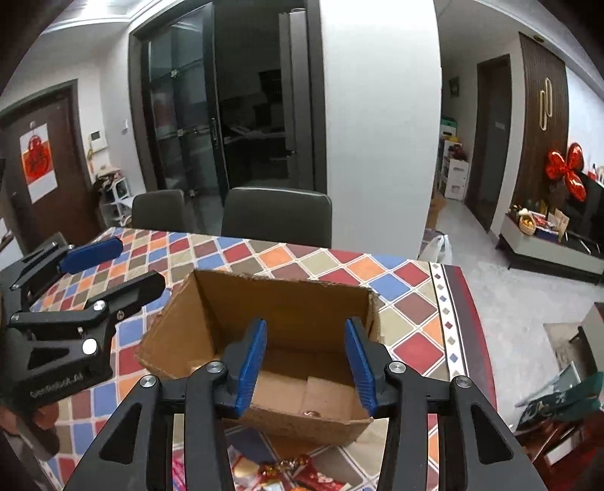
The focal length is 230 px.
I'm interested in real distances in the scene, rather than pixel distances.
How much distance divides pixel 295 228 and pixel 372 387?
60.2cm

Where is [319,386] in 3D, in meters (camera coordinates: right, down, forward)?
(0.020, 0.175, 0.290)

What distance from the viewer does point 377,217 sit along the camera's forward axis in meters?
1.292

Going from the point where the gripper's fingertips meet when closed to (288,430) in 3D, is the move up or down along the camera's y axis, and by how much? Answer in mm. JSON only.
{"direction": "down", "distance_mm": 131}

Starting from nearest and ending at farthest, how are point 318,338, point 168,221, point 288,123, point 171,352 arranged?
point 171,352 → point 318,338 → point 168,221 → point 288,123

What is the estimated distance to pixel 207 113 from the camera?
4.078 feet

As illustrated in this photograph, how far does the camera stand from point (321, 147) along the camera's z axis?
1.134 metres

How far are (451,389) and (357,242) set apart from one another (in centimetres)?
139.7

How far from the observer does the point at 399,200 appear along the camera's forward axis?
3.924ft

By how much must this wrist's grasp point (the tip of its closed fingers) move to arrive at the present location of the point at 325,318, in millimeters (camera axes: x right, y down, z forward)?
(24, 36, 155)

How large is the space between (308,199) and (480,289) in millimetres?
1553

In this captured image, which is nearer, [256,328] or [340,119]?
[256,328]

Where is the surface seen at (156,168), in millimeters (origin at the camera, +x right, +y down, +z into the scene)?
(-1264, -781, 1572)

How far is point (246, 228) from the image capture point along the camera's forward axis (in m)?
0.712

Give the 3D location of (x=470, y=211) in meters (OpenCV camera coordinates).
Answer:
(2.233, -0.655, 2.521)

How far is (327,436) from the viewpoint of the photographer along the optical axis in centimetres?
18.0

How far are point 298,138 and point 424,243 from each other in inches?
42.64

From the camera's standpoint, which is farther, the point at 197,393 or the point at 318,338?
the point at 318,338

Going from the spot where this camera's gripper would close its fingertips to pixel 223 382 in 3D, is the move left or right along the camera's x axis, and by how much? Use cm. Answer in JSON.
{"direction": "left", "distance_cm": 3.1}

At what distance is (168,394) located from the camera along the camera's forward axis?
63mm

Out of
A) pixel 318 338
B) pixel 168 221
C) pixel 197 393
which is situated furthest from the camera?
pixel 168 221

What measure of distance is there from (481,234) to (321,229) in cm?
235.2

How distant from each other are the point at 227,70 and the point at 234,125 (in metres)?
0.488

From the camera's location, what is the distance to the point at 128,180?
5.227ft

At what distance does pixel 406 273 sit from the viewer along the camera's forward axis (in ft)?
1.612

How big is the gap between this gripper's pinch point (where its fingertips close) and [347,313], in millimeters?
152
